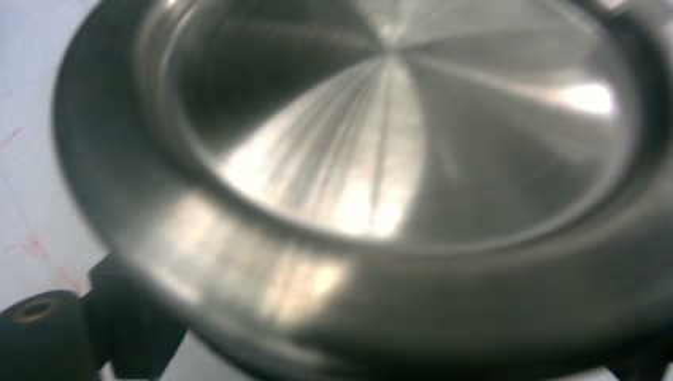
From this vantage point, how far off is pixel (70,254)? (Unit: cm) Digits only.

14.5

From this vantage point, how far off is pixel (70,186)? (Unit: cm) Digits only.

16.3

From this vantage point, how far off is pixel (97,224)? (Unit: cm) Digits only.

14.2

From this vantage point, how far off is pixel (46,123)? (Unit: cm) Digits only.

18.8

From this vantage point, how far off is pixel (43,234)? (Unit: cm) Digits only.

15.1

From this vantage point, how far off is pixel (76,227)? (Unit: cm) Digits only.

14.9

